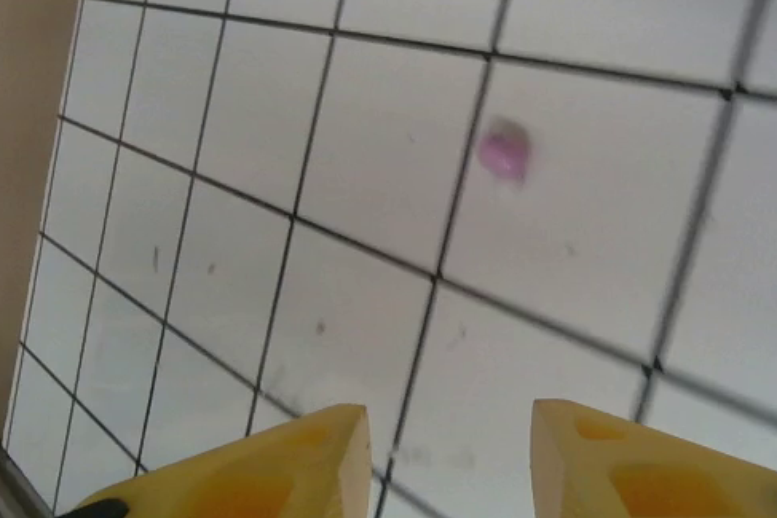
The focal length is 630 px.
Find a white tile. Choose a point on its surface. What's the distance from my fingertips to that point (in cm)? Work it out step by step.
Where the fingertips would meet: pixel (450, 435), depth ≈ 9.3 cm
White tile: pixel (396, 112), depth ≈ 30.0 cm
Forward = object depth - fingertip depth = 30.0 - 9.3 = 20.7 cm
Right of the fingertips ≈ -2.1 cm
Down from the fingertips ≈ -7.7 cm
Total distance = sqrt(forward^2 + right^2 + down^2) = sqrt(20.7^2 + (-2.1)^2 + (-7.7)^2) = 22.2 cm
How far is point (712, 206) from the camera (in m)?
0.21
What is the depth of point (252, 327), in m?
0.35
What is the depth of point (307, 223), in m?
0.34
